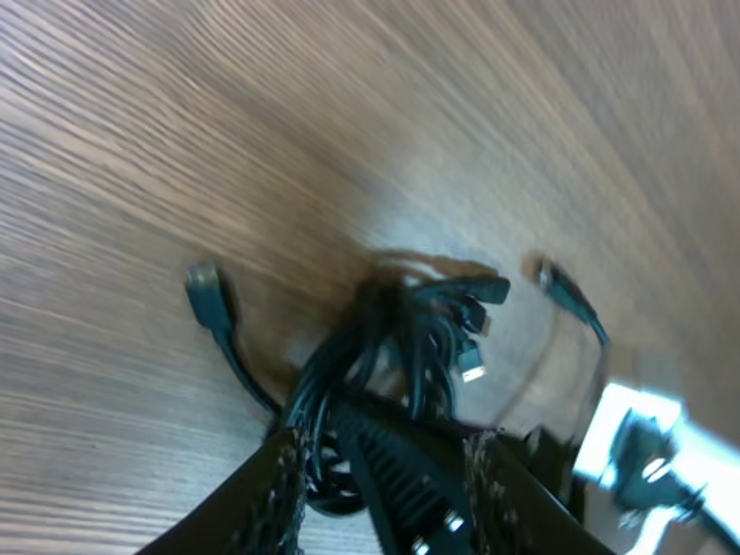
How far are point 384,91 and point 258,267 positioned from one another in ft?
0.293

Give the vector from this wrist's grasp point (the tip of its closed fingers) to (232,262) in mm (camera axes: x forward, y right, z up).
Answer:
(111, -59, 40)

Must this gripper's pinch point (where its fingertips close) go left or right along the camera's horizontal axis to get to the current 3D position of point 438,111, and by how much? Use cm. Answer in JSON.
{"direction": "right", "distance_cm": 2.7}

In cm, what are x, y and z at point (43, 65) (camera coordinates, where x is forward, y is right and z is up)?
(15.4, -9.8, 6.4)

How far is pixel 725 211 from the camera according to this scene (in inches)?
14.31

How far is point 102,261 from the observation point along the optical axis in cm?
18.4

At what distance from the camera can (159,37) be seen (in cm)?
16.4

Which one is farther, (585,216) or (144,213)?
(585,216)

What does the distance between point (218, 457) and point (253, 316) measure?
7.5cm

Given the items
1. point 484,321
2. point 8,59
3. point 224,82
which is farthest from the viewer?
point 484,321

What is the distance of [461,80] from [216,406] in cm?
18.3

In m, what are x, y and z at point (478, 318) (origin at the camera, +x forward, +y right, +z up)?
(0.282, 0.062, -0.023)

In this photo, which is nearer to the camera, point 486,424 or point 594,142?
point 594,142

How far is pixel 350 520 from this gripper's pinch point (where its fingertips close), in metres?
0.241

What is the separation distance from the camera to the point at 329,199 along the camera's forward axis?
0.213 m

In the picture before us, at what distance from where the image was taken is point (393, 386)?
0.241m

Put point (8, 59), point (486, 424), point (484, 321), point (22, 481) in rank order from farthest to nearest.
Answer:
point (486, 424) → point (484, 321) → point (22, 481) → point (8, 59)

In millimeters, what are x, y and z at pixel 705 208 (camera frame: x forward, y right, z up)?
(348, 243, 50)

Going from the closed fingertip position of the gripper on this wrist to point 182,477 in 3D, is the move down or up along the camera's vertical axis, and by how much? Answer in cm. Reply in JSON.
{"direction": "down", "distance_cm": 6.0}

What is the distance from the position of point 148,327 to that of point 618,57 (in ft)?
0.858

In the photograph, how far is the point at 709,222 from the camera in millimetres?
359

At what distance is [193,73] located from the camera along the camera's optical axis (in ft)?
0.565

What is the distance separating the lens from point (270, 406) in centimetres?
24.1

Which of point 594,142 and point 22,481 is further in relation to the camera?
point 594,142

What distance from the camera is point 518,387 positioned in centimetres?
33.0

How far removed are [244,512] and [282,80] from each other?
6.31 inches

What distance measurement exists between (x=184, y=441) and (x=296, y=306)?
0.080 metres
